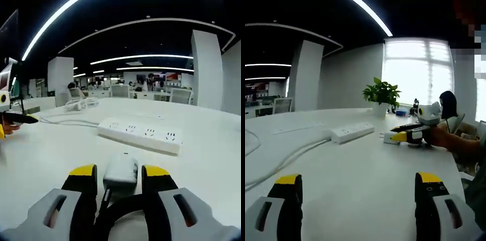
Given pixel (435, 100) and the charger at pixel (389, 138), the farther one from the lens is pixel (435, 100).
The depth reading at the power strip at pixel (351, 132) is 34 cm.
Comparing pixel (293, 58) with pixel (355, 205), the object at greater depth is pixel (293, 58).
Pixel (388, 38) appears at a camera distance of 214 cm.
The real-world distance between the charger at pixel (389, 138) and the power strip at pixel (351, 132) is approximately 12 cm.
